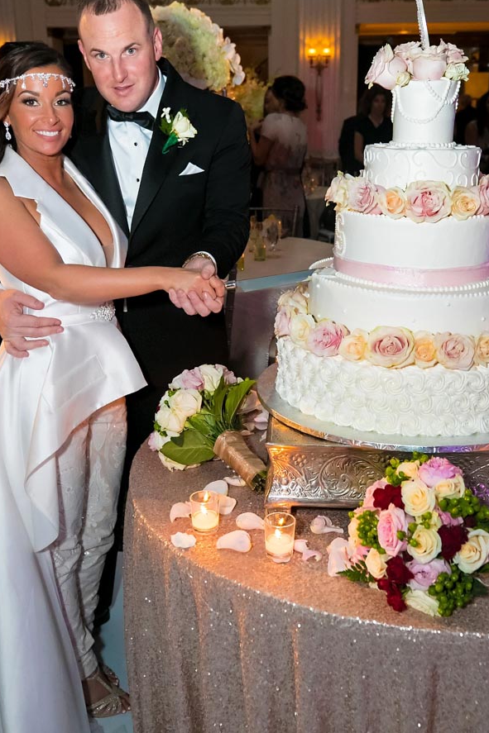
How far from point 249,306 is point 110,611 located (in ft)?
7.07

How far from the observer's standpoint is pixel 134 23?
2.27m

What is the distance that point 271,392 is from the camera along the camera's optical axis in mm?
2308

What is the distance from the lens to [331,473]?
1964 mm

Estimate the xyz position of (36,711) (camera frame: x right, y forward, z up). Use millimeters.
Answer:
(-591, 2281, -982)

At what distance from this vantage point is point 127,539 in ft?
7.64

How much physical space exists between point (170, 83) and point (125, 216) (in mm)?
503

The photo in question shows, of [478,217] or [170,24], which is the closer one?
[478,217]

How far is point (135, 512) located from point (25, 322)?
623 mm

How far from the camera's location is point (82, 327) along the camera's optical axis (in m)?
2.33

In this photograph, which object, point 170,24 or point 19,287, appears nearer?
point 19,287

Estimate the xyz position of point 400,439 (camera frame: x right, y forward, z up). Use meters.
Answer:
(0.39, 1.91, -0.18)

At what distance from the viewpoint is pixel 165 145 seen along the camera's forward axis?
8.58 ft

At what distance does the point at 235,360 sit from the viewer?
503 centimetres

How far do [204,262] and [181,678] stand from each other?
3.78 feet

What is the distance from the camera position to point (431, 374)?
6.20 ft

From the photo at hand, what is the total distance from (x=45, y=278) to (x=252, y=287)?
1.48 meters

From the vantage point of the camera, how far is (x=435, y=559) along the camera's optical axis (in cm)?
168

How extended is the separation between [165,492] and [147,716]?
0.62m

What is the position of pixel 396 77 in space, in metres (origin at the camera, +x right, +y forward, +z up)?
(0.41, 2.02, 0.78)

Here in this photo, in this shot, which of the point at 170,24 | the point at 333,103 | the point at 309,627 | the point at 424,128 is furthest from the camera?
the point at 333,103

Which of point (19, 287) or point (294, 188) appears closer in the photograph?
point (19, 287)

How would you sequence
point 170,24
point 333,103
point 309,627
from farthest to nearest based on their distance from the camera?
1. point 333,103
2. point 170,24
3. point 309,627
